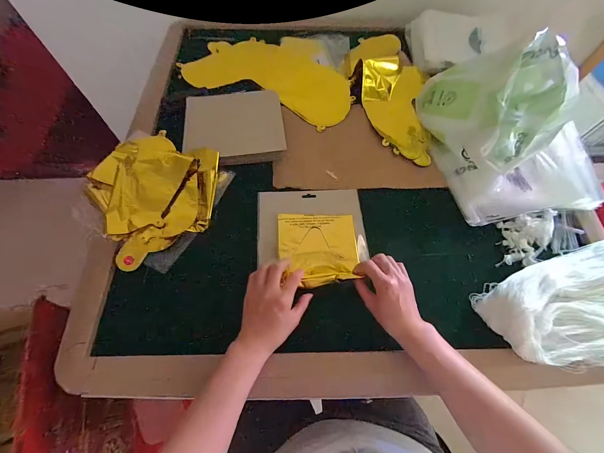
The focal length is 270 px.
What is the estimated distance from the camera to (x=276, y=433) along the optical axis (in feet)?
1.490

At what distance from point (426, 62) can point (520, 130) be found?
0.286 meters

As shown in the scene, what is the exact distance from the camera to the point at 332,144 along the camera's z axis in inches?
23.55

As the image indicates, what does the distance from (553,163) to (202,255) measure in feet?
2.370

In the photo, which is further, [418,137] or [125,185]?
[418,137]

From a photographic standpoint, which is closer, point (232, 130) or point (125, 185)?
point (125, 185)

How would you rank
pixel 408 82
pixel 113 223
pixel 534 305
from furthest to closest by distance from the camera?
pixel 408 82 > pixel 113 223 > pixel 534 305

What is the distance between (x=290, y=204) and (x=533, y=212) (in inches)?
18.15

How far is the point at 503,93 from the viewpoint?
469 mm

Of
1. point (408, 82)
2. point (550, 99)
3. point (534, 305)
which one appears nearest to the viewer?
point (534, 305)

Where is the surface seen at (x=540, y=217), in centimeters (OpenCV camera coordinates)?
(44.4, -1.7, 50.2)

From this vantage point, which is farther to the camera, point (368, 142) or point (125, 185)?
point (368, 142)

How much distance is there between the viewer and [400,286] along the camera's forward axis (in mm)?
386

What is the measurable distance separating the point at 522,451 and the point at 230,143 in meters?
0.606

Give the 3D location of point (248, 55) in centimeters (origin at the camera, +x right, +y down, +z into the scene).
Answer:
(-14.7, -46.7, 73.6)

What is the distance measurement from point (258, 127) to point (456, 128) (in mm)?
405

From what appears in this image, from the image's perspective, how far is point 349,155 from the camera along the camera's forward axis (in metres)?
0.590

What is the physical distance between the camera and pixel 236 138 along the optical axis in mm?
546

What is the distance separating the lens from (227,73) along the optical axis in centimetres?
69.5

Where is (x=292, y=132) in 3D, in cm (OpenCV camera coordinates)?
(-2.2, -21.0, 60.5)

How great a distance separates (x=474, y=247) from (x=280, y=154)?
1.364 ft

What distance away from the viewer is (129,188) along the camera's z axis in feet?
1.567

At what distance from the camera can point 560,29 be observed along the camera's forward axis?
3.975 ft
